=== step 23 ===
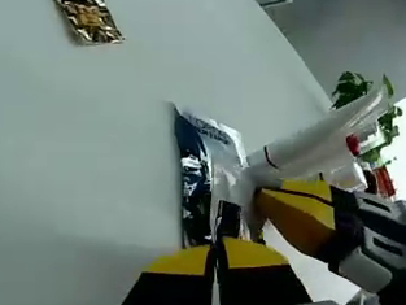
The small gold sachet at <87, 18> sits 21.4 centimetres from the camera.
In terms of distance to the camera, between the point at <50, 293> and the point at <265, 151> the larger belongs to the point at <265, 151>.
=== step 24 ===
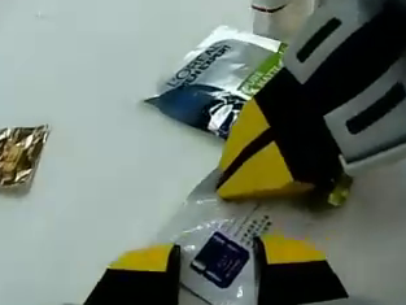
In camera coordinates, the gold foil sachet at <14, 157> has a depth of 18.0 centimetres.
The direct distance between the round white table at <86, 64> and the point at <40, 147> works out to 10.2 centimetres.
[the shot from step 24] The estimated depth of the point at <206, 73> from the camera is 20.6 centimetres.
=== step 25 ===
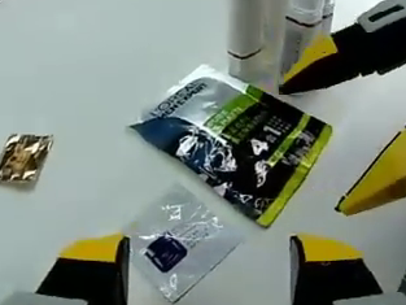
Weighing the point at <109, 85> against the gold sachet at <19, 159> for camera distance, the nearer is the gold sachet at <19, 159>.
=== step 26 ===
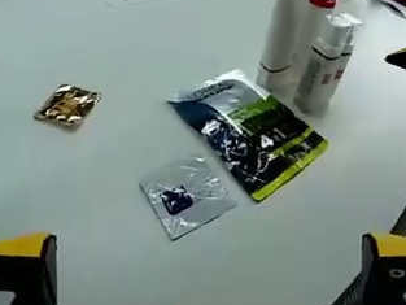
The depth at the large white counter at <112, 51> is 36.9 centimetres.
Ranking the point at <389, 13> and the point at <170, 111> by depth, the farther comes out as the point at <389, 13>.
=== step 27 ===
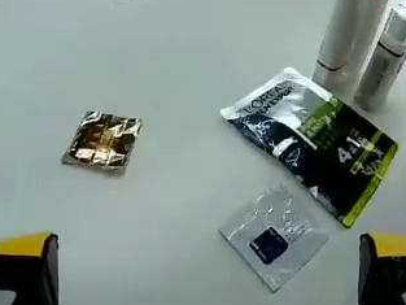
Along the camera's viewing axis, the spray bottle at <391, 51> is 20.6 centimetres out.
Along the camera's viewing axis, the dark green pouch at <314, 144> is 24.2 centimetres out.
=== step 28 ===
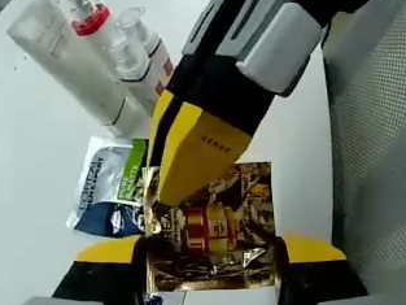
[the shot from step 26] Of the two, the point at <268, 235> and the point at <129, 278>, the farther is the point at <268, 235>.
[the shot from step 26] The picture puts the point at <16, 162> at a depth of 23.1 centimetres.
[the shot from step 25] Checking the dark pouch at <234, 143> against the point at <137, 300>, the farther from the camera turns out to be the dark pouch at <234, 143>.
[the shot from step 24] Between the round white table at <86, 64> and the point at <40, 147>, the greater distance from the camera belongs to the round white table at <86, 64>.
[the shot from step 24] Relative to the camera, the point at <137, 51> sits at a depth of 24.5 centimetres.
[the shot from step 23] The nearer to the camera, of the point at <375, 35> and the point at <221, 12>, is the point at <221, 12>.
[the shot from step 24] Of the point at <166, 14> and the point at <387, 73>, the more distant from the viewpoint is the point at <166, 14>.
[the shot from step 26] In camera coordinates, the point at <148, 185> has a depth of 24.1 centimetres.
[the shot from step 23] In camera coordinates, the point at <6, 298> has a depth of 9.5 centimetres.
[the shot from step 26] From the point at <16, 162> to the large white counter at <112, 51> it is 22.0 centimetres.
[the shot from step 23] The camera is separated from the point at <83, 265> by 13.8 centimetres.
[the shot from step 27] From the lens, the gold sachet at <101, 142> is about 24.7 centimetres away.
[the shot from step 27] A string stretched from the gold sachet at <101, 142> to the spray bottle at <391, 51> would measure 29.4 centimetres.
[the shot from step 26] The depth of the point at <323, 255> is 21.0 centimetres.
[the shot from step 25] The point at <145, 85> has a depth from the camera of 29.1 centimetres.
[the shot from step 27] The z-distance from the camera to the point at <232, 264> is 18.9 centimetres.
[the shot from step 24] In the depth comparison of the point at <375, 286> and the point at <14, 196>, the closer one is the point at <375, 286>.
